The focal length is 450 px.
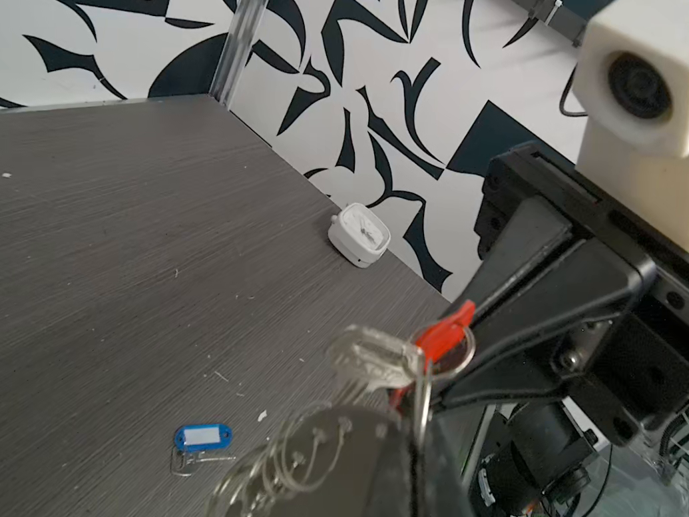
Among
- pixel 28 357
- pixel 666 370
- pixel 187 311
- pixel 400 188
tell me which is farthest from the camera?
pixel 400 188

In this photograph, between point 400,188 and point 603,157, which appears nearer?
point 603,157

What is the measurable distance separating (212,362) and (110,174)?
0.296 metres

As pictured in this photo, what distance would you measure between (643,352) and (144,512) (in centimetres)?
38.6

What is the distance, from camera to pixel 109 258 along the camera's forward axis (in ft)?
1.783

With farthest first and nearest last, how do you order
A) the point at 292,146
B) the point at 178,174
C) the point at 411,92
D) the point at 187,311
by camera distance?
the point at 292,146
the point at 411,92
the point at 178,174
the point at 187,311

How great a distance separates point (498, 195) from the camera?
6.87 inches

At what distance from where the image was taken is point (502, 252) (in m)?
0.146

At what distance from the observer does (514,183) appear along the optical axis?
0.166 metres

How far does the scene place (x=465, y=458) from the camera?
54.0 centimetres

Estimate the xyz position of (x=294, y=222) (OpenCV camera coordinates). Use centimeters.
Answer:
(-7.4, -5.8, 73.3)

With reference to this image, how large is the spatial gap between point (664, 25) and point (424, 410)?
0.097 m

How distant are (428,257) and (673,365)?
699 mm

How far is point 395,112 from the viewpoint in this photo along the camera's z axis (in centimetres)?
77.6

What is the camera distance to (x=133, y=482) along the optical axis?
0.411 meters

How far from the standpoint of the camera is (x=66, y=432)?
0.416 m

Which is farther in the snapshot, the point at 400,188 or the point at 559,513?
the point at 400,188

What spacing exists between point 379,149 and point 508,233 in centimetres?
69.6

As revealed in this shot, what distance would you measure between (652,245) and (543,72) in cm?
58.4

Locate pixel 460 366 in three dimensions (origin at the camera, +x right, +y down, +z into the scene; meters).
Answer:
(0.035, 0.029, 0.130)

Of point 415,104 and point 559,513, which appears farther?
point 415,104

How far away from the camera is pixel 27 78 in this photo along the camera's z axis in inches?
25.82

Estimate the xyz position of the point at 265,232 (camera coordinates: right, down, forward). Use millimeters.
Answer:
(-111, -41, 690)
